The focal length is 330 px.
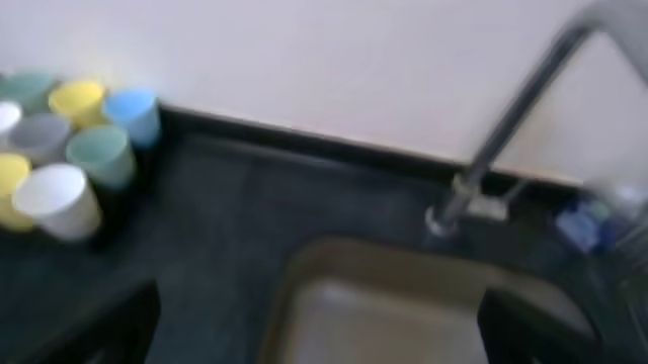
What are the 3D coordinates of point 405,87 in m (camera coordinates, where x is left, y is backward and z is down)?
(-0.116, -0.462, -0.136)

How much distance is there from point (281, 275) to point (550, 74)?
37.8 cm

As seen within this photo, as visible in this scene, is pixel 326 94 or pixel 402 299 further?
pixel 326 94

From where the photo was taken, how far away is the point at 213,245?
467 mm

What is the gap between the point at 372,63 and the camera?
17.43 inches

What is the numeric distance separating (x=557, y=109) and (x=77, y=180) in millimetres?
635

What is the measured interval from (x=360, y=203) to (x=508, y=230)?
236 mm

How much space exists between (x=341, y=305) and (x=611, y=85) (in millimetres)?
438

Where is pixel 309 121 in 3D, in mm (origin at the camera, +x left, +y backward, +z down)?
(21, -542, -103)

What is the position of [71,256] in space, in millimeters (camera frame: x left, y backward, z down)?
(336, -441, 96)

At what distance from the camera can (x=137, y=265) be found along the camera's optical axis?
1.442ft

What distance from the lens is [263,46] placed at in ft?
1.485

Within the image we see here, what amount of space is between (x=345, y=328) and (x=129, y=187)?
1.164 ft

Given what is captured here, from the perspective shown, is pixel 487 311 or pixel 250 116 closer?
pixel 487 311

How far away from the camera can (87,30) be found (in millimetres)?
486

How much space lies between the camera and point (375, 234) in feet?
1.635

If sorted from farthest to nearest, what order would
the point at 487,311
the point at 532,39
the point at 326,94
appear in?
1. the point at 326,94
2. the point at 532,39
3. the point at 487,311

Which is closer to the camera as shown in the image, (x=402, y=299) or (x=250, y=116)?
(x=402, y=299)

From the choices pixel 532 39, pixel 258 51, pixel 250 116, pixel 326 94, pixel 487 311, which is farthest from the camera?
pixel 250 116

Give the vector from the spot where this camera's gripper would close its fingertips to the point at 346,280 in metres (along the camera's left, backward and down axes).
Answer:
(-0.033, -0.353, 0.100)

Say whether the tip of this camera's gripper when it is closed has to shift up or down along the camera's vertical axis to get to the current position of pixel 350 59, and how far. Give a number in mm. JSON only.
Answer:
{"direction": "up", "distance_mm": 200}

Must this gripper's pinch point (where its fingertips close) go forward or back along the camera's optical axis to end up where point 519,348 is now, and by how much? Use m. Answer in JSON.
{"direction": "back", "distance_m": 0.024}

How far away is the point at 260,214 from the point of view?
1.652ft

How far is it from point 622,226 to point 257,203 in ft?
1.713

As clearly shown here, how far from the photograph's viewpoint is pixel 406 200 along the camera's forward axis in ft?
1.772

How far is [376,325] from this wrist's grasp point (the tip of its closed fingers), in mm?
358

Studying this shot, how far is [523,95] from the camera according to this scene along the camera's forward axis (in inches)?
12.87
